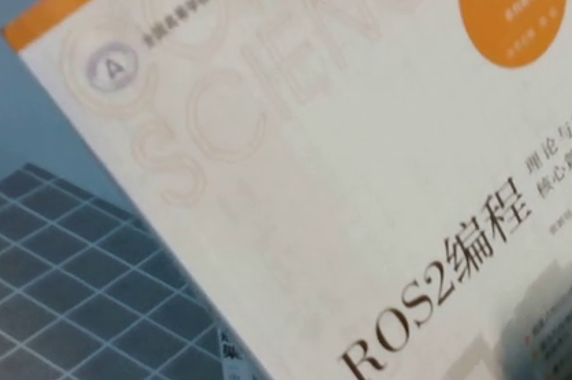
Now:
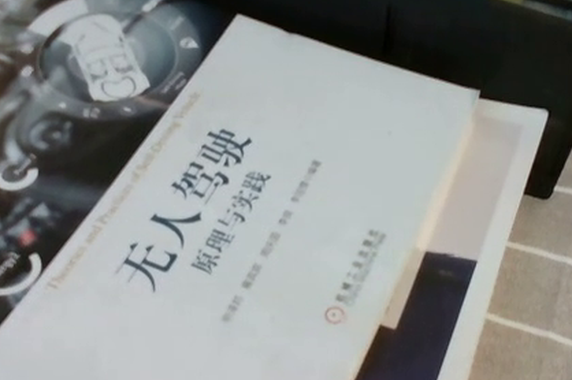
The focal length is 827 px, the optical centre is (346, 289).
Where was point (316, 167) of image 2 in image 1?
out of view
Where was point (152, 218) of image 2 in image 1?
out of view
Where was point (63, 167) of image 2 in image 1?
out of view
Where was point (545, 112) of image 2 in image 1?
out of view
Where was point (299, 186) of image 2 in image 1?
out of view
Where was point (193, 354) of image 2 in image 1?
out of view
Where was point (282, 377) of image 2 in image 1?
out of view
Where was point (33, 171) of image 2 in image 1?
out of view
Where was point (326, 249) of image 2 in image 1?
out of view
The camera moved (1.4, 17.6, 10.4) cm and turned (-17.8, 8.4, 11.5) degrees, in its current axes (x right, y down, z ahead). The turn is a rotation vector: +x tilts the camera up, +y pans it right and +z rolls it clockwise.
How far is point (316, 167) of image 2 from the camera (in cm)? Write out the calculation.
In image 1: out of view, so can't triangulate
Depth by eye ≈ 30.3 cm
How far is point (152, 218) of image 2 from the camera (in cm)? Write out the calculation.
In image 1: out of view, so can't triangulate
Depth by eye ≈ 28.3 cm
